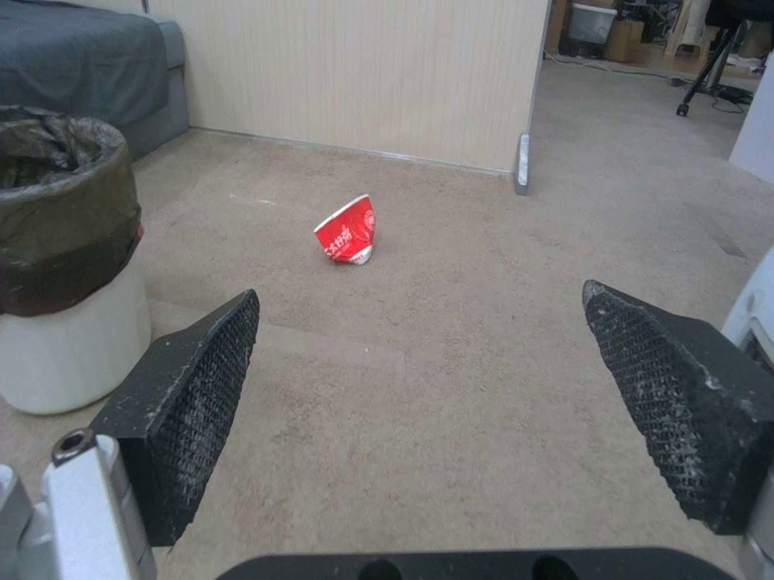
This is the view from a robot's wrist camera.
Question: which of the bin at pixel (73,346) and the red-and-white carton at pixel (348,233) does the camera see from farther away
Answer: red-and-white carton

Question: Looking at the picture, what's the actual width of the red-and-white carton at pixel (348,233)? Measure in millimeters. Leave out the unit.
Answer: 140

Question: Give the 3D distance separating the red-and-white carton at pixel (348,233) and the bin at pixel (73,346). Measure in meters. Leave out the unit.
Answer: 0.515

